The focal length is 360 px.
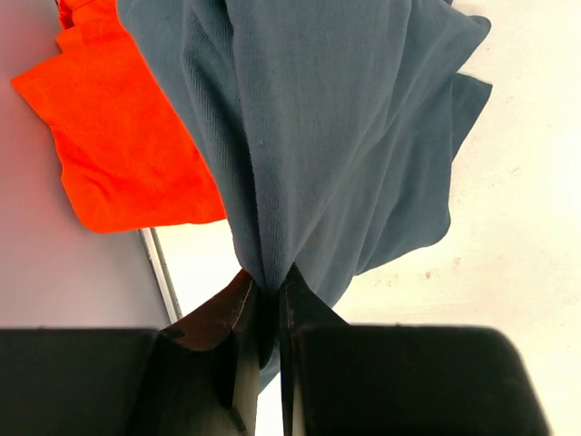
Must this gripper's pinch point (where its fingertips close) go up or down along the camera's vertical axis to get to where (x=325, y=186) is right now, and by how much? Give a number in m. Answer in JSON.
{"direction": "up", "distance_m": 0.031}

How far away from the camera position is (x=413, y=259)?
0.340 meters

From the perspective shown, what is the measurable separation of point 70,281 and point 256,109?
0.325m

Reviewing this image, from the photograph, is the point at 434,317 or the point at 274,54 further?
the point at 434,317

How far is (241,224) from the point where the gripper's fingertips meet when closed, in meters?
0.033

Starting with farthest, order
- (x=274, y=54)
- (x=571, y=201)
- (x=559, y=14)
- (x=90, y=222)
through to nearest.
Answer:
(x=90, y=222)
(x=571, y=201)
(x=559, y=14)
(x=274, y=54)

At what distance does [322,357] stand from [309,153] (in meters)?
0.100

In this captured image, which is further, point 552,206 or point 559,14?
point 552,206

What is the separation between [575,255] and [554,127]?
0.388ft

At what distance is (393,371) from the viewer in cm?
3.1

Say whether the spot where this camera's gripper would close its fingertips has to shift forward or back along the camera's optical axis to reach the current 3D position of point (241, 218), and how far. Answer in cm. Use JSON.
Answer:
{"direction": "back", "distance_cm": 2.7}

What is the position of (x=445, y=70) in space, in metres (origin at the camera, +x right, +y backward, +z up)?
(0.116, -0.258, 0.112)

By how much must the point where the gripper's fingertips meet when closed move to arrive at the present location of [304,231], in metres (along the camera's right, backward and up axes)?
(0.012, 0.018, 0.014)

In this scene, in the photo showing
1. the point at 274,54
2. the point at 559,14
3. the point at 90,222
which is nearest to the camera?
the point at 274,54

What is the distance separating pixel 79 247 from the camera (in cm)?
36.3

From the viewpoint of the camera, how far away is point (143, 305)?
1.478ft

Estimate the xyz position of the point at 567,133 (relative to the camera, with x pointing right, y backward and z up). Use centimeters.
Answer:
(22.1, -27.5, 7.1)

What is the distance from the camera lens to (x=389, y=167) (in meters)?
0.279

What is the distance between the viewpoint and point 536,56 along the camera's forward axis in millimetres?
260

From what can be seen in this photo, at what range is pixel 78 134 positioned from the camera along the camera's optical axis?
32.0 centimetres

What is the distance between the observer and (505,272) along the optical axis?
0.328 meters

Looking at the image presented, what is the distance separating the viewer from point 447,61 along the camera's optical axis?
25.1cm

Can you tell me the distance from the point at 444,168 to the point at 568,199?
111mm

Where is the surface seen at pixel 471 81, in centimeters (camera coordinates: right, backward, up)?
(14.1, -26.8, 10.9)

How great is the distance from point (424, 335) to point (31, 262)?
366mm

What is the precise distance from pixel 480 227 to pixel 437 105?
12.0 centimetres

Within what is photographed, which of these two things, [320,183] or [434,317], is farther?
[434,317]
